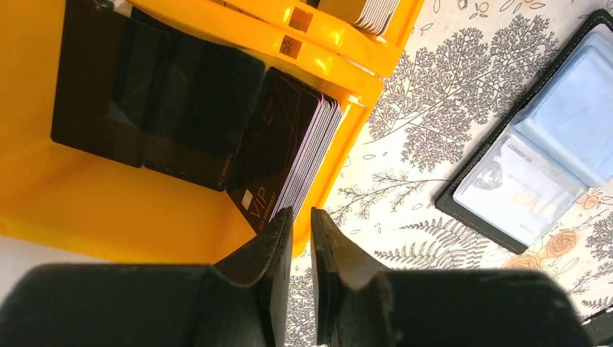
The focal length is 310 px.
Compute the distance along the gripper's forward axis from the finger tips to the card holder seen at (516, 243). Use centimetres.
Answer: Around 4.1cm.
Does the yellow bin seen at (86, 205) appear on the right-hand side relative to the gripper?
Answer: Nope.
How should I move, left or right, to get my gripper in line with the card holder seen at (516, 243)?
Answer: Right.
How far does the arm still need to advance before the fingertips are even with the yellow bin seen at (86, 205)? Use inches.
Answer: Around 0.5in.
